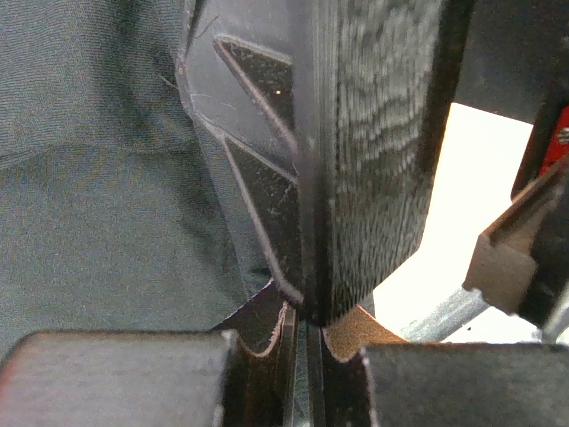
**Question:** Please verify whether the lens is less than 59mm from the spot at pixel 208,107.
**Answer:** No

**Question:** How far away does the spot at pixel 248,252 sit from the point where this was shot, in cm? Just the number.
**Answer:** 15.2

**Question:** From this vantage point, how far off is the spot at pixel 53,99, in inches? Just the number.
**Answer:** 4.9

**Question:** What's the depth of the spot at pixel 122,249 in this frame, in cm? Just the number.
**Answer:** 14.6

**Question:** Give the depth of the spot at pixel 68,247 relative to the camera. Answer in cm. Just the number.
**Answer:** 14.1

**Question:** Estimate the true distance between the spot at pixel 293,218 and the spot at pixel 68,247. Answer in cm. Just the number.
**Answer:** 11.1

